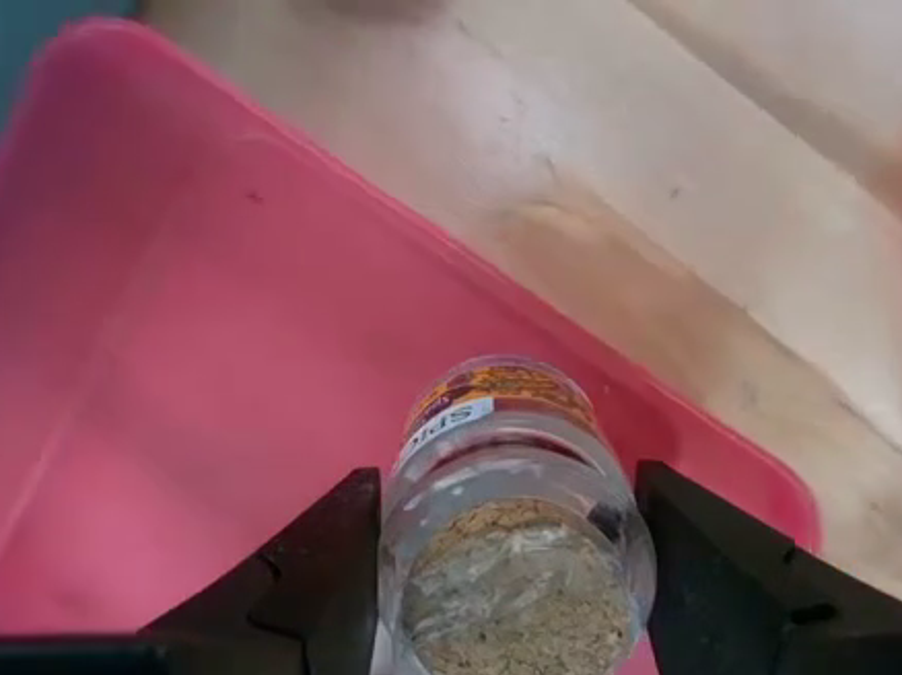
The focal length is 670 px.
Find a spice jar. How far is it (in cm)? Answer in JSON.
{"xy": [517, 546], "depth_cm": 8.2}
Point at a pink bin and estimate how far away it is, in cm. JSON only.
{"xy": [145, 412], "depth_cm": 21.5}
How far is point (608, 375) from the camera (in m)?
0.20
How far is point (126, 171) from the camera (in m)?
0.19
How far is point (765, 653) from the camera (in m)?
0.06
